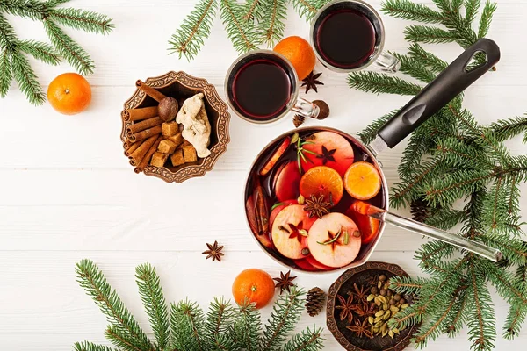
Q1. Is the glass cup of mulled wine near column 265, row 88's width under 0.05 metres?
A1. No

Q2. The cinnamon stick near column 261, row 209: how long, in m? Round it. Reply in plain English.
A2. Around 0.07 metres long.

Q3. Quick one: is the cinnamon stick near column 261, row 209 under 0.04 metres wide?
A3. Yes

Q4. Compute the depth of the cinnamon stick near column 261, row 209 in camera coordinates. Measure in m. Round it. Reply in plain English.
A4. 0.98 metres, roughly.

